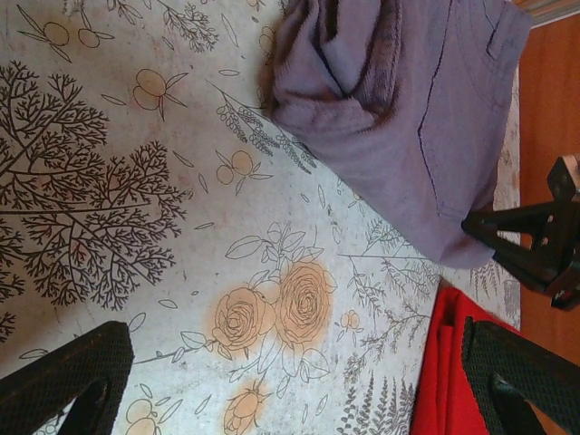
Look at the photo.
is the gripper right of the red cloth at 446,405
no
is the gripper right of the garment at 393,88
no
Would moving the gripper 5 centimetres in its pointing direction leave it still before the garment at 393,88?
yes
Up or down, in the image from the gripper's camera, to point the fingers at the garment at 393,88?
up
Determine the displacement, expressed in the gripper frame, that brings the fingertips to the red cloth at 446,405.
right: 11.3 centimetres, down: 16.9 centimetres and forward: 10.1 centimetres
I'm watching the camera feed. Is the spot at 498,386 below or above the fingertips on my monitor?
below
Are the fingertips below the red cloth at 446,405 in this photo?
no
